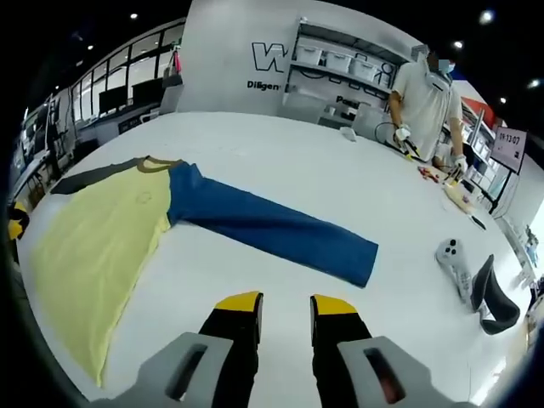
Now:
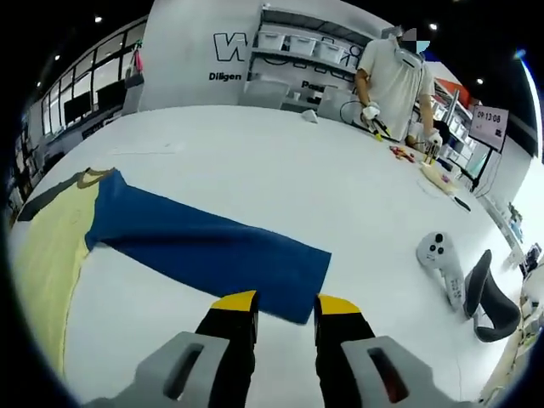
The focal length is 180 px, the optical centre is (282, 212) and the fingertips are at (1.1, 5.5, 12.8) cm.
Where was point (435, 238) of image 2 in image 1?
[450, 242]
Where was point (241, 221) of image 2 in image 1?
[313, 215]
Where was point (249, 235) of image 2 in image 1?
[321, 227]
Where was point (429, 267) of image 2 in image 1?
[444, 264]
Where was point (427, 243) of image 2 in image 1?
[443, 246]
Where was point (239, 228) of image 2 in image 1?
[312, 220]
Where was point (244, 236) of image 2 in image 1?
[317, 227]
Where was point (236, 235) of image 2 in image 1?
[312, 225]
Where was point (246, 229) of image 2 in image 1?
[318, 222]
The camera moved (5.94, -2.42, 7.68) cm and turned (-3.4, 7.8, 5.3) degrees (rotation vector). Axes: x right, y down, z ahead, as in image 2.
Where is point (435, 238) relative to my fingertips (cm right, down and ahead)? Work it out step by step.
Match in image 1: (450, 242)
Lens distortion: too large to triangulate
Depth by eye ≈ 19.8 cm
Right of the camera ≈ 23.3 cm
Down from the camera ≈ 3.9 cm
Offset = (right, down, depth) - fingertips = (23.3, 3.9, 19.8) - (1.1, 5.5, 12.8) = (22.2, -1.6, 7.0) cm
Is that point where the fingertips would close? no
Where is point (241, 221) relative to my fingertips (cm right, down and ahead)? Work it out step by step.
Match in image 1: (313, 215)
Lens distortion: small
Corrected for the turn = (313, 215) rotated by (3.4, -7.8, -5.3) degrees = (288, 203)
Parallax in x = 288 - 241 = 47 px
Pixels from centre = 288 - 282 = 6 px
Depth = (focal length · move right - pixels from centre · move ahead) / parallax = (180 · 5.94 - 6 · 7.68) / 47 = (1069.2 - 46.08) / 47 = 1023.12 / 47 = 21.8 cm
Right of the camera = (x - centre x) · depth / focal length = (241 - 282) · 21.8 / 180 = -5.0 cm
Down from the camera = (y - centre y) · depth / focal length = (221 - 212) · 21.8 / 180 = 1.1 cm
Offset = (right, down, depth) - fingertips = (-5.0, 1.1, 21.8) - (1.1, 5.5, 12.8) = (-6.1, -4.4, 9.0) cm
Is that point where the fingertips would close? no
